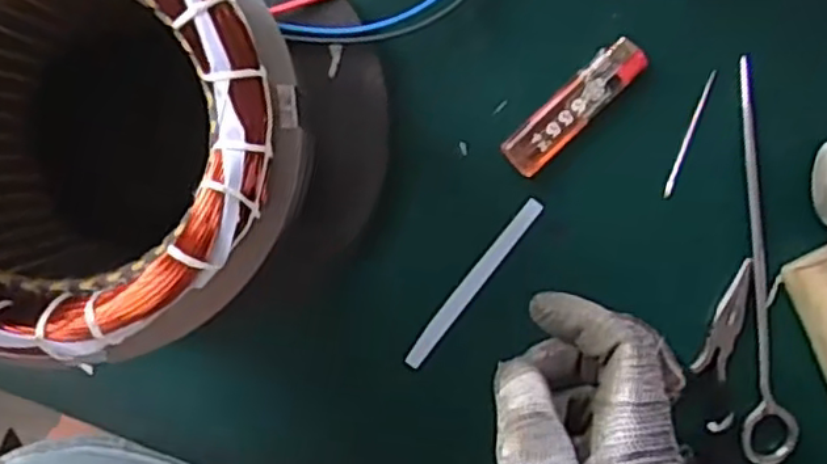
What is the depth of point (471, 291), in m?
0.431
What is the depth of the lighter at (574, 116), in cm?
42.3
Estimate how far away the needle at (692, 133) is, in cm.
43.5
